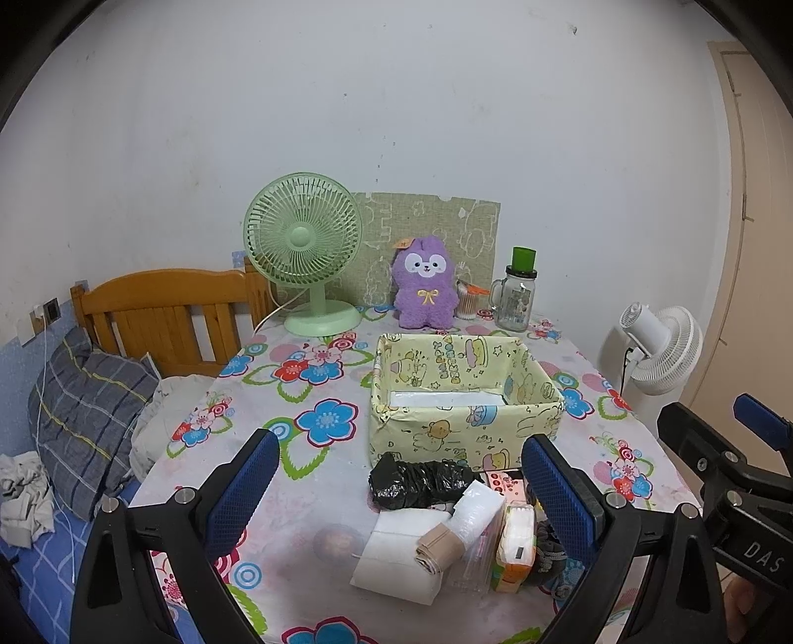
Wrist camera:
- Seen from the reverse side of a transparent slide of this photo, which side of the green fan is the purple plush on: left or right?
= left
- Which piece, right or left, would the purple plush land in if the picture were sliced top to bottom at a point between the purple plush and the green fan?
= right
